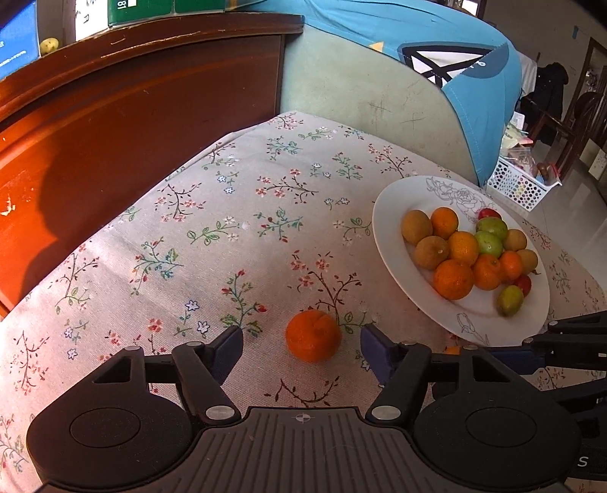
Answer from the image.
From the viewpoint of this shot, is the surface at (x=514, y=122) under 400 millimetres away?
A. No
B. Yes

A. No

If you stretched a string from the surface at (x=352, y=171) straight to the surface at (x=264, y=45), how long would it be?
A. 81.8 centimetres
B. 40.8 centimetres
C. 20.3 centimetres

C. 20.3 centimetres

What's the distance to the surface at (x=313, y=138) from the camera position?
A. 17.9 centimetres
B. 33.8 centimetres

B. 33.8 centimetres

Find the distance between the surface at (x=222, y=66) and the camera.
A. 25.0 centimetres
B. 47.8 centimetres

A. 25.0 centimetres

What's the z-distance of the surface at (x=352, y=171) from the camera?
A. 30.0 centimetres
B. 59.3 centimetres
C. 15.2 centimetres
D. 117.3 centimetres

A. 30.0 centimetres

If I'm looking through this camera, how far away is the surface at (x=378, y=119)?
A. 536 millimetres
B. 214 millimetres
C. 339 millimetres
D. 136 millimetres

C. 339 millimetres

